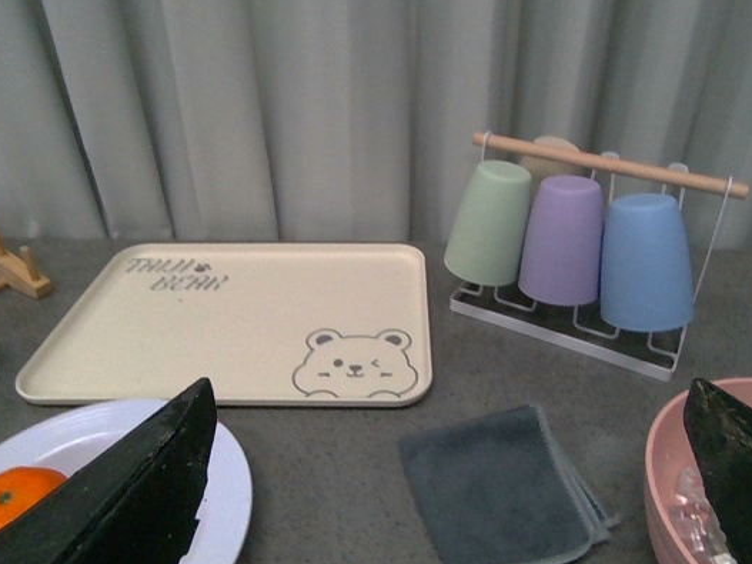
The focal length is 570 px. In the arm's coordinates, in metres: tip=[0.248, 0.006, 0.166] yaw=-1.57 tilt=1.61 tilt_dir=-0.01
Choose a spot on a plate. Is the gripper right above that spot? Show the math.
Plate: at (221, 487)
Where the gripper would land: below the picture
Offset right in the picture ≈ -0.133 m
Offset up in the picture ≈ 0.199 m
Picture right, in the arm's axes = (cos(yaw), sin(yaw)) = (cos(-1.57), sin(-1.57)) = (0.001, -1.000)
Picture up, in the arm's axes = (-sin(yaw), cos(yaw)) = (1.000, 0.001)
Move = offset right * picture right + offset up * picture up = -0.133 * (0.001, -1.000) + 0.199 * (1.000, 0.001) = (0.199, 0.133) m
Target = tip + move = (0.248, 0.006) + (0.199, 0.133) = (0.447, 0.139) m
Length of the move = sqrt(0.199^2 + 0.133^2) = 0.239 m
Lined up (within 0.02 m)? 0.239 >= 0.02, so no
